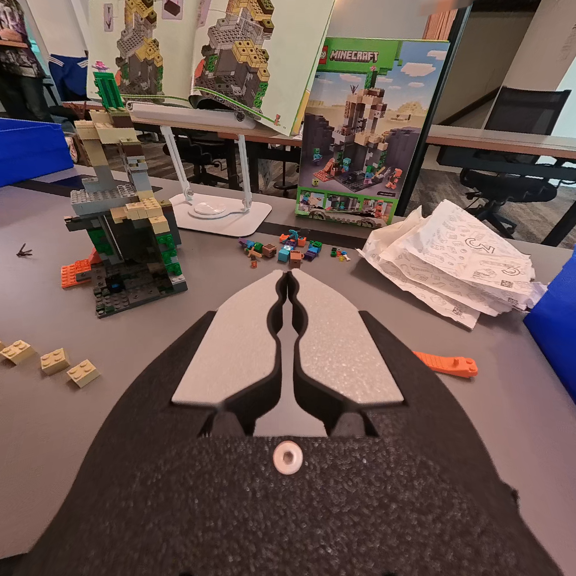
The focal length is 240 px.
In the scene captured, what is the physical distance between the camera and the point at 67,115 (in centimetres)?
285.5

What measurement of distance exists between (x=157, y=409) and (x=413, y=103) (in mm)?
491

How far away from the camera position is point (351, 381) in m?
0.069

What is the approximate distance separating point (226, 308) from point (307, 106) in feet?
1.432

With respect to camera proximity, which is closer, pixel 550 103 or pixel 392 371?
pixel 392 371

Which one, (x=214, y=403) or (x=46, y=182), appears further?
(x=46, y=182)

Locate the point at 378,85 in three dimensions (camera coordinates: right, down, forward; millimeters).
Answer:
(136, -306, 366)

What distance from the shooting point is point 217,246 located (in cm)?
39.8

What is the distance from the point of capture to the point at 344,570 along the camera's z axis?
0.121 ft

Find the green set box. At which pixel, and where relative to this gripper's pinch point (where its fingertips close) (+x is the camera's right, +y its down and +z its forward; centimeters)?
(367, 131), offset (13.2, -25.0, 25.5)

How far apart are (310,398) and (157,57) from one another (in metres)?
0.508

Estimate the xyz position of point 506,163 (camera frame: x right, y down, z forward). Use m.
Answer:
(1.211, -0.691, 1.339)

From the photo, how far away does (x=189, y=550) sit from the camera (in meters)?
0.038

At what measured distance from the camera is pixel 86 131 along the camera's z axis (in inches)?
9.86

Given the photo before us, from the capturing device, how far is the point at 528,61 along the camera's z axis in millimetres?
3531

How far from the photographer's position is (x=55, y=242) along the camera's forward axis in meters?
0.382

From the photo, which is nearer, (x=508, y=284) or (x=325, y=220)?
(x=508, y=284)

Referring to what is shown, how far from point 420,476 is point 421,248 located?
34.5cm
